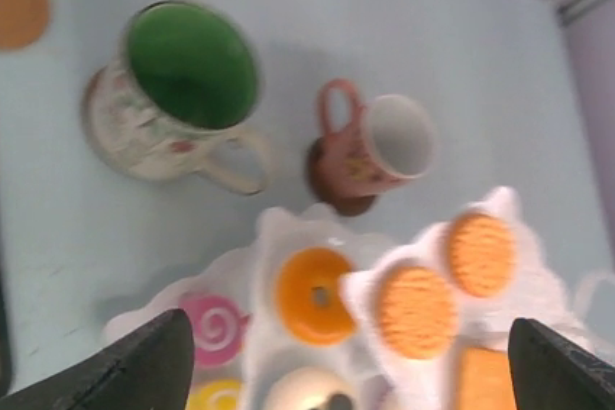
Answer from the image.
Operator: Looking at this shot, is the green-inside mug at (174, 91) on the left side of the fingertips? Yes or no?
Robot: Yes
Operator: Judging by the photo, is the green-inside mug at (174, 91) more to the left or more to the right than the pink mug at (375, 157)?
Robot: Left
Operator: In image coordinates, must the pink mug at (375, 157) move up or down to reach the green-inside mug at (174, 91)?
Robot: Up
